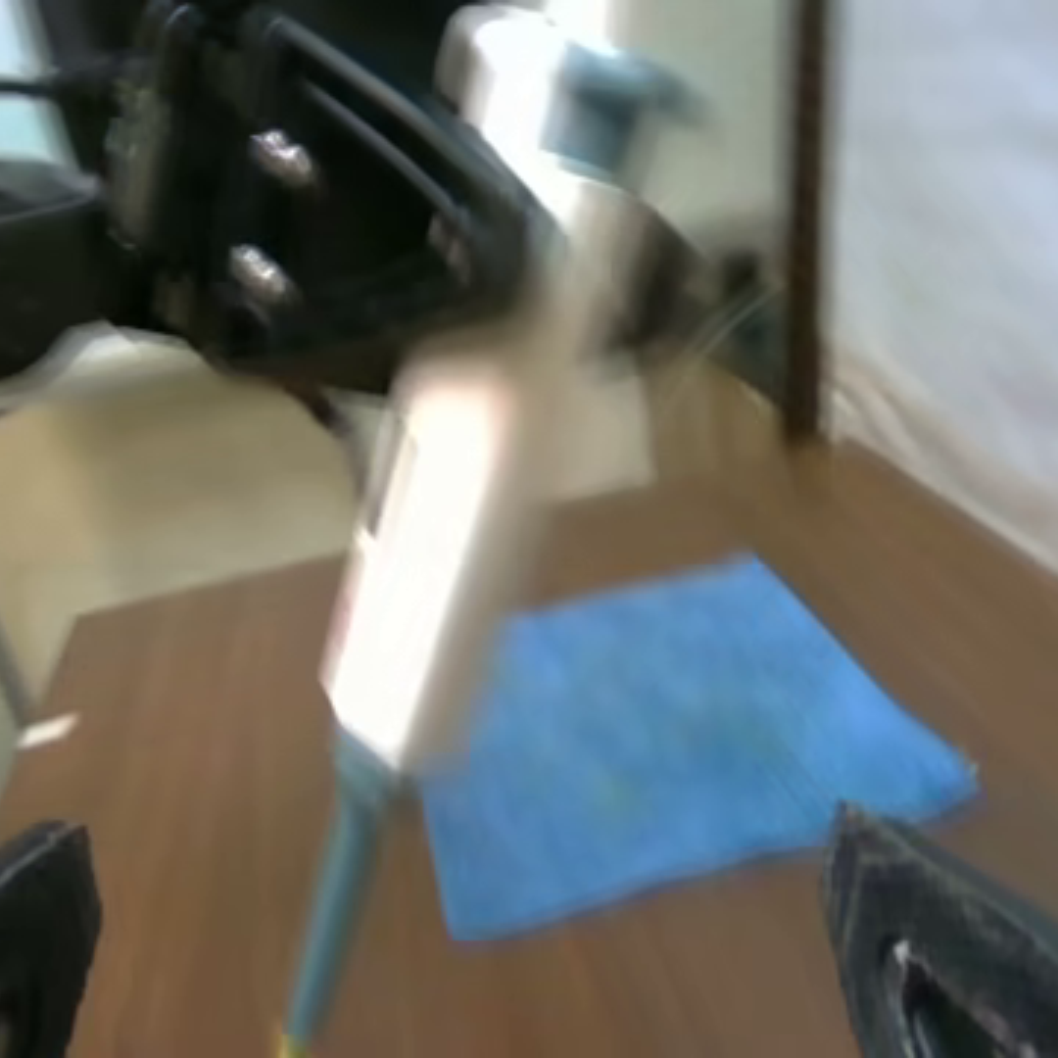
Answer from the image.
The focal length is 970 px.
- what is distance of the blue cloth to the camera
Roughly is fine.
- About 0.63 m.
